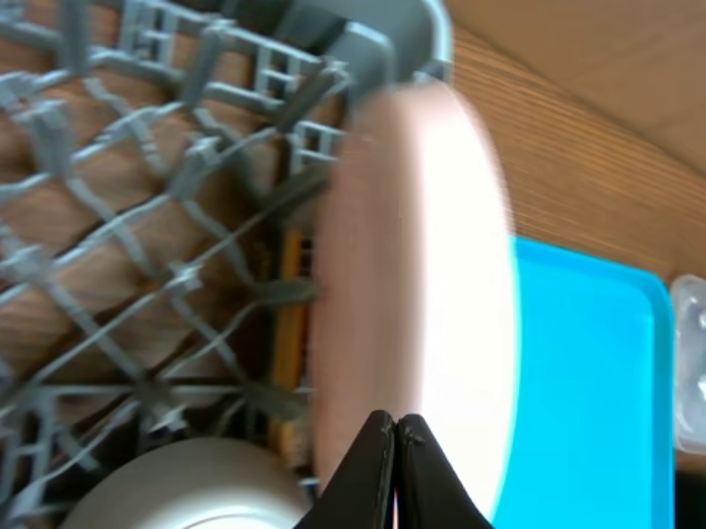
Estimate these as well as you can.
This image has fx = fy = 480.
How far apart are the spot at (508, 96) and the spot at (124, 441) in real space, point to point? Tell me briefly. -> About 379 millimeters.
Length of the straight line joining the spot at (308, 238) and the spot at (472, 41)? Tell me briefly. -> Close to 239 millimeters.
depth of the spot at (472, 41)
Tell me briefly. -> Close to 395 millimeters.
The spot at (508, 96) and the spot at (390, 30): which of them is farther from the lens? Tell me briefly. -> Farther: the spot at (508, 96)
